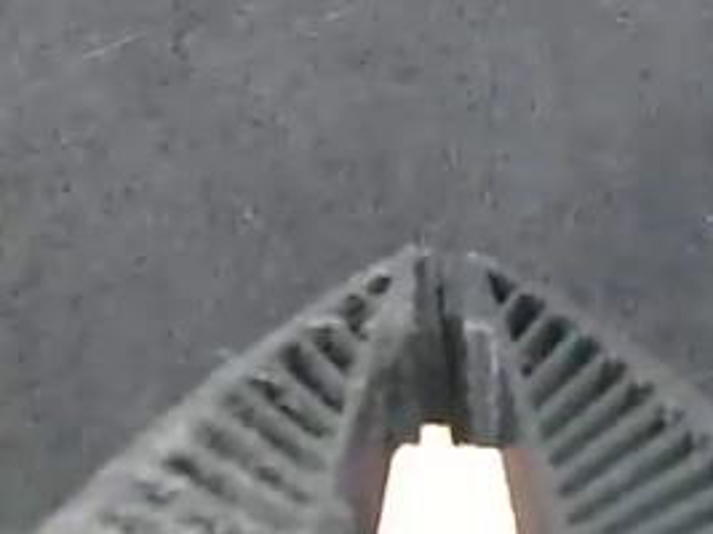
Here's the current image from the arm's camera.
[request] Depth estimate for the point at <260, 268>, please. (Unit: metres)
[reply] Approximately 0.174 meters.
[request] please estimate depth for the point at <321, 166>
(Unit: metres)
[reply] Estimated at 0.175 meters.
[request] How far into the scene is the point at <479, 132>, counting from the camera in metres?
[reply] The camera is 0.172 meters from the point at <479, 132>.
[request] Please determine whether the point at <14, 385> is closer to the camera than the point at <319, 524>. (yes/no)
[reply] No
